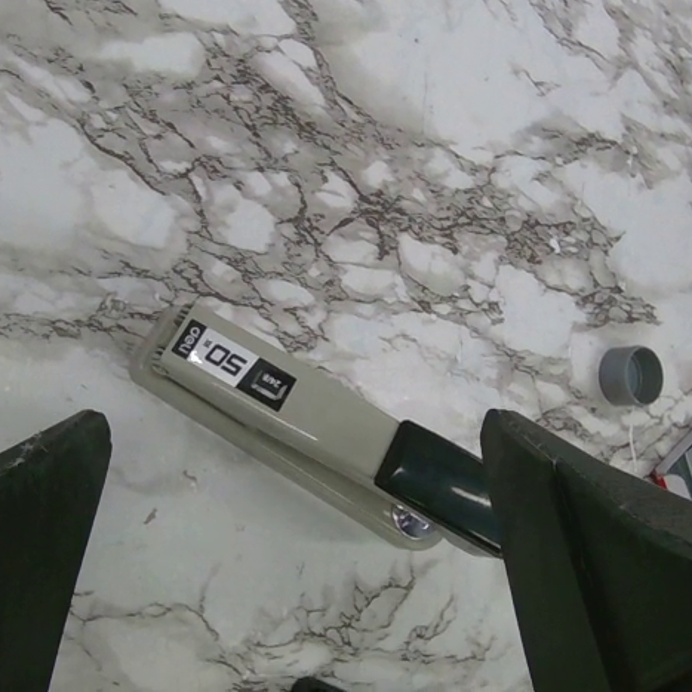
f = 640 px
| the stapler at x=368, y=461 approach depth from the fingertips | 1.0 in |
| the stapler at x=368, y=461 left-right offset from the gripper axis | right: 0.8 in |
